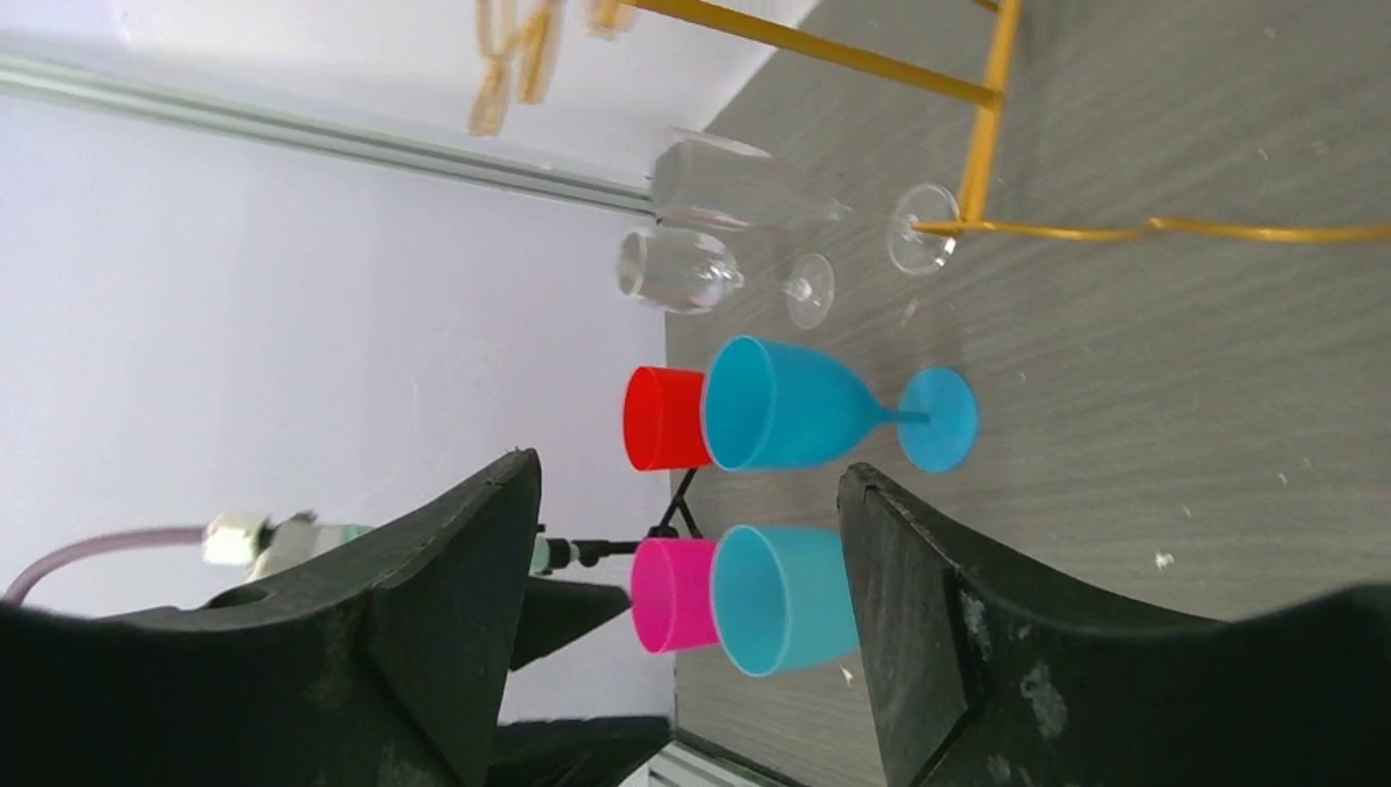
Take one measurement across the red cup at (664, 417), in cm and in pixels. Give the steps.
Real size ≈ 7.8 cm
Opposite edges: (661, 368), (669, 469)
Size in pixels = √((669 - 661)² + (469 - 368)²) = 101 px
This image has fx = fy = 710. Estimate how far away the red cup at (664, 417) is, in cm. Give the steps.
Distance = focal length × real size / size in pixels = 710 × 7.8 / 101 = 54.8 cm
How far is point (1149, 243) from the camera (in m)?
0.377
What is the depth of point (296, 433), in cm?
77.3
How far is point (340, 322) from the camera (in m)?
0.821
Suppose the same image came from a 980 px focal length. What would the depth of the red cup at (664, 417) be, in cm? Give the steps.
Distance = focal length × real size / size in pixels = 980 × 7.8 / 101 = 75.7 cm
